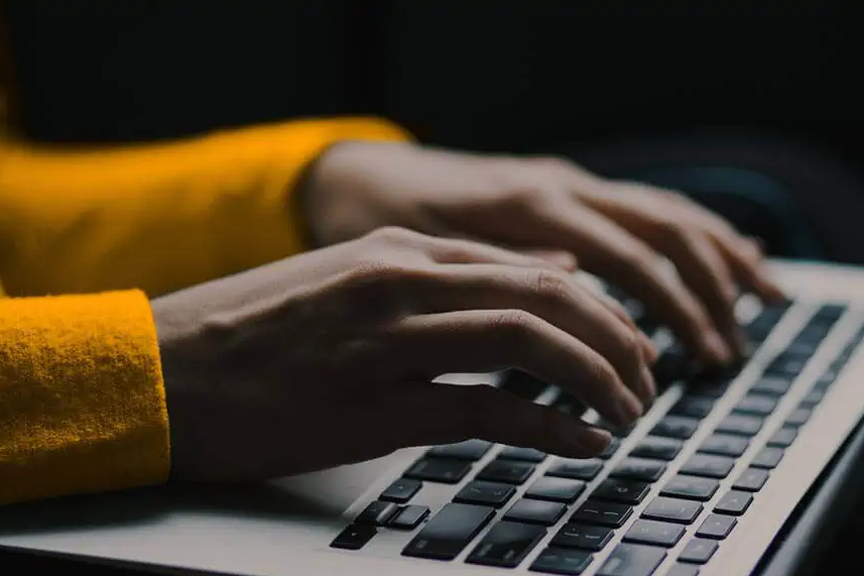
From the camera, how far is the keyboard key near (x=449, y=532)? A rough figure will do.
0.67 metres

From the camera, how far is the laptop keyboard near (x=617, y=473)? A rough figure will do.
0.71 metres

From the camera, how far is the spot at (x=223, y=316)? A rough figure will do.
0.71 metres

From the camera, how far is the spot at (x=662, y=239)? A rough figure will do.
0.89 metres

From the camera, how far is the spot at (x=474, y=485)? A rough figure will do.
0.70 metres

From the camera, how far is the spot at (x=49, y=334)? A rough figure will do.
0.70 metres

